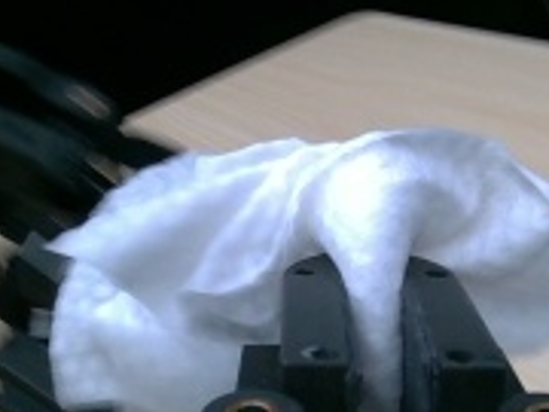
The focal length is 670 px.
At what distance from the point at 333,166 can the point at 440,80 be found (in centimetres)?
41.1

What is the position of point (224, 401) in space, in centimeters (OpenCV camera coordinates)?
(-0.5, 2.1, 6.9)

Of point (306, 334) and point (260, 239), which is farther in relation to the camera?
point (260, 239)

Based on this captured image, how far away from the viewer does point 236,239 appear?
10.4 cm

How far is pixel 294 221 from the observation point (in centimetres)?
10.4

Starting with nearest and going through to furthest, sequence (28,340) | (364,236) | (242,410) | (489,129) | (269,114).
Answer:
(242,410)
(364,236)
(28,340)
(489,129)
(269,114)

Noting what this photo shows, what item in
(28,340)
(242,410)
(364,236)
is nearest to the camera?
(242,410)

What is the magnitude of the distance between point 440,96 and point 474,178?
0.377m

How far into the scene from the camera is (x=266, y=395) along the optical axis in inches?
2.72

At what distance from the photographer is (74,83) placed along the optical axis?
176mm

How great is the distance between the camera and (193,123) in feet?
1.714

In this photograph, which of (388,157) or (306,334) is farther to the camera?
(388,157)

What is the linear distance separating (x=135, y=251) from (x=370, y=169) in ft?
0.122

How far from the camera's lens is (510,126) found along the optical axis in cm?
41.2

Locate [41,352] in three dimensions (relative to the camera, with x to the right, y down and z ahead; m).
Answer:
(-0.048, 0.030, 0.135)

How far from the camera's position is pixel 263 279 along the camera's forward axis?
0.101 metres

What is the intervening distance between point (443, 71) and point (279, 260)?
43.3 cm

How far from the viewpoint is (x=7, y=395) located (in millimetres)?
133

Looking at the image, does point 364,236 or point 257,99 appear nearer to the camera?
point 364,236

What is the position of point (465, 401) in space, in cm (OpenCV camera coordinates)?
(2.1, 2.1, 6.9)

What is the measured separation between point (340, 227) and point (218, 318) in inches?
0.96

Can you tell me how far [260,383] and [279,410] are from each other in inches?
0.57

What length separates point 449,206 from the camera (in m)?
0.107
